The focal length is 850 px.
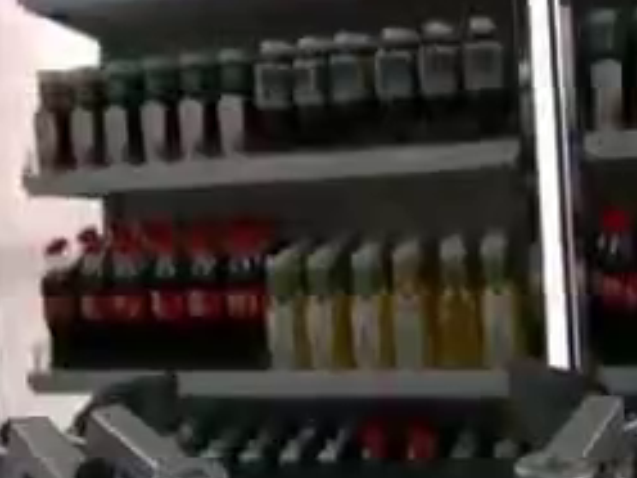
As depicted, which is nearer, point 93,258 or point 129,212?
point 93,258

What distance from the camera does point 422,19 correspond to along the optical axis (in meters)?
1.62

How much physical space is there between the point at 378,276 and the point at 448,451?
0.32m

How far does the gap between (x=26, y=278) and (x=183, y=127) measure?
978 millimetres

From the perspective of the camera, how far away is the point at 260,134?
1487 mm

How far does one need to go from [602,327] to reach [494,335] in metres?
0.16

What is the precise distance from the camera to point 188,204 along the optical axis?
1.79 metres

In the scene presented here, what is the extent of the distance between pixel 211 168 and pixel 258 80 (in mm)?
170

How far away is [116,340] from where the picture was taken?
1.54 metres

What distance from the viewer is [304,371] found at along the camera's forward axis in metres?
1.42

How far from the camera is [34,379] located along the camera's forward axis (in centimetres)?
155.5

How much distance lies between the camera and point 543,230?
1.18 m

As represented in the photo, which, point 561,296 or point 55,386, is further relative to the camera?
point 55,386

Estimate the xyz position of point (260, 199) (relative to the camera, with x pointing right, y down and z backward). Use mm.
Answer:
(-117, -82, -1741)

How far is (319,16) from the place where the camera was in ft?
5.46

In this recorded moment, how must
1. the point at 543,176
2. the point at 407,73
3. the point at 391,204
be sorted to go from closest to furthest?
the point at 543,176
the point at 407,73
the point at 391,204

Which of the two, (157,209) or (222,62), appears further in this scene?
(157,209)

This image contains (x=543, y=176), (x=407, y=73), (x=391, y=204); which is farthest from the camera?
(x=391, y=204)

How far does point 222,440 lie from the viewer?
1555 mm

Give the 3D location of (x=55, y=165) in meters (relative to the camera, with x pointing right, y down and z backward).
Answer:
(-0.485, -0.136, -1.570)

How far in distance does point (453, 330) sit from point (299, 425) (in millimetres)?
393

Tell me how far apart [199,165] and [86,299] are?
320mm

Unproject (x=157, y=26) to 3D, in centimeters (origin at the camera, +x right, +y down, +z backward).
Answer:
(-32.3, -42.7, -170.4)
